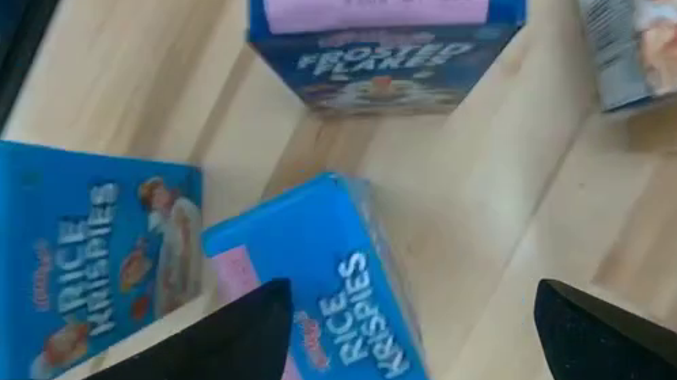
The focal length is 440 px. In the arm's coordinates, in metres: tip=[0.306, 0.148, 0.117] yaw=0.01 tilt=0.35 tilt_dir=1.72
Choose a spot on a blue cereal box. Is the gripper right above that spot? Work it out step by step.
Blue cereal box: pixel (68, 257)
Spot straight below the gripper: (404, 254)
Gap right in the image ≈ -0.110 m
Gap up in the image ≈ 0.007 m
Image right, in the arm's axes = (cos(yaw), sin(yaw)) = (cos(0.01), sin(0.01)) = (1.000, 0.010)
Image up, in the arm's axes = (-sin(yaw), cos(yaw)) = (-0.010, 1.000)
Move = gap right · image right + gap up · image up = -0.110 · (1.000, 0.010) + 0.007 · (-0.010, 1.000) = (-0.110, 0.006) m
Goal = tip + move = (0.306, 0.148) + (-0.110, 0.006) = (0.196, 0.154) m
Distance to move = √((-0.110)² + 0.006²) = 0.110 m
Lined up (within 0.02 m)? 0.110 ≥ 0.02, so no
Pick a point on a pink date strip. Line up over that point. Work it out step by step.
Pink date strip: pixel (310, 3)
Spot straight below the gripper: (404, 254)
Gap right in the image ≈ -0.025 m
Gap up in the image ≈ 0.071 m
Image right, in the arm's axes = (cos(yaw), sin(yaw)) = (cos(0.01), sin(0.01)) = (1.000, 0.010)
Image up, in the arm's axes = (-sin(yaw), cos(yaw)) = (-0.010, 1.000)
Move = gap right · image right + gap up · image up = -0.025 · (1.000, 0.010) + 0.071 · (-0.010, 1.000) = (-0.026, 0.071) m
Goal = tip + move = (0.306, 0.148) + (-0.026, 0.071) = (0.280, 0.219) m
Distance to move = √((-0.026)² + 0.071²) = 0.076 m
Already lined up (within 0.02 m)? 0.076 ≥ 0.02, so no
